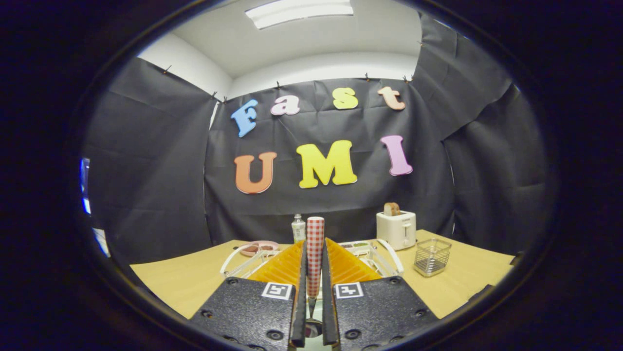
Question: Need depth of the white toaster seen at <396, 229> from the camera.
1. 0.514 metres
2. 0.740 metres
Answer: 1

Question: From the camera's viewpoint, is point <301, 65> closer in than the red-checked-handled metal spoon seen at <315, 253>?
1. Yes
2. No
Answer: 2

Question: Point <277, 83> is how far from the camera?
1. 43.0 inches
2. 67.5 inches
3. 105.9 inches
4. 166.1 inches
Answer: 1

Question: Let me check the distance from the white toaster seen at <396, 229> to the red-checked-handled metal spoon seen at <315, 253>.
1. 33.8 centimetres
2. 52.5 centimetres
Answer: 2

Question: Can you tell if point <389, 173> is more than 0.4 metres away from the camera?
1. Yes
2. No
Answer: 1

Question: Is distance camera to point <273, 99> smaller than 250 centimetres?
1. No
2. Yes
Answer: 2

